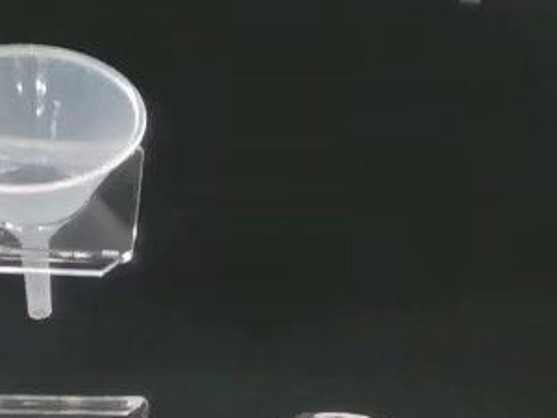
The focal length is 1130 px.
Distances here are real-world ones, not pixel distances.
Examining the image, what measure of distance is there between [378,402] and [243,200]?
0.193 metres

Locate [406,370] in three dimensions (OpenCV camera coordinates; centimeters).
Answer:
(7.5, 9.5, 65.5)

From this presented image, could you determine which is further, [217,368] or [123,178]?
[217,368]

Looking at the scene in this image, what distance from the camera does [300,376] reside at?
2.117 feet

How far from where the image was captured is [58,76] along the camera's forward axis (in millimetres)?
475

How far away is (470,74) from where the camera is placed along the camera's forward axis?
0.917 m

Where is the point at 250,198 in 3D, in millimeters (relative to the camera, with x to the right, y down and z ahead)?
(-19, -7, 770)

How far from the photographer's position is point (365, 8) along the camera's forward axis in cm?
98.4

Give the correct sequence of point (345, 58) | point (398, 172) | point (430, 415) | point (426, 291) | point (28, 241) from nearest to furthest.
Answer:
point (28, 241), point (430, 415), point (426, 291), point (398, 172), point (345, 58)

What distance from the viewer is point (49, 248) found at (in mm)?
447

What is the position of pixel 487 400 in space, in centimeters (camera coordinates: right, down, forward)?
(12.0, 11.1, 64.1)

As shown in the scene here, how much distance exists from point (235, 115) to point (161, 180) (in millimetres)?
95

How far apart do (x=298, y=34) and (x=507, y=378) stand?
1.295ft

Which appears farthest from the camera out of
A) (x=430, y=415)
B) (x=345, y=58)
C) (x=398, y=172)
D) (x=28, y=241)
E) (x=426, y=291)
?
(x=345, y=58)

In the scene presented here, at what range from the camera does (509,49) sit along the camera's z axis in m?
0.953

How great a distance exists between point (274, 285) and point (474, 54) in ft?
1.113

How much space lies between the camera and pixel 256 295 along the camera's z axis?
696 millimetres

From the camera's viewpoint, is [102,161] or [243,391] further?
[243,391]

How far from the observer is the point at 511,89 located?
0.905m

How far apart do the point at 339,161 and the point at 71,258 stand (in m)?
0.389

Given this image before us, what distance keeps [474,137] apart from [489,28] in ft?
0.555

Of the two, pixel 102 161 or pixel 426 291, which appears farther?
pixel 426 291

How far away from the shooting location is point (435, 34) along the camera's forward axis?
0.962m
